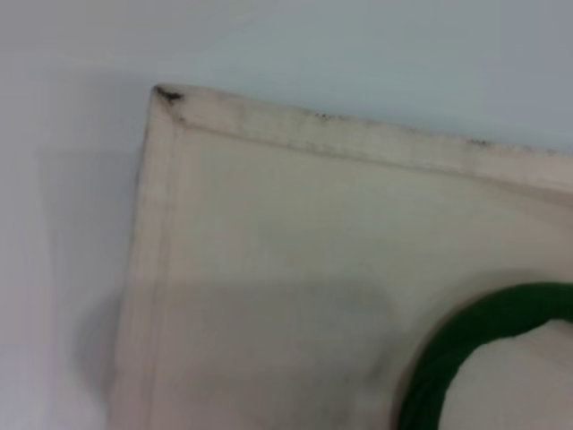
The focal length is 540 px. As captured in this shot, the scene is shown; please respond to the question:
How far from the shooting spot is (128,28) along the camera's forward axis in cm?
21.9

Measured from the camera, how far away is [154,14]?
22.1 centimetres

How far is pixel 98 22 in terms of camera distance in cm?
21.7
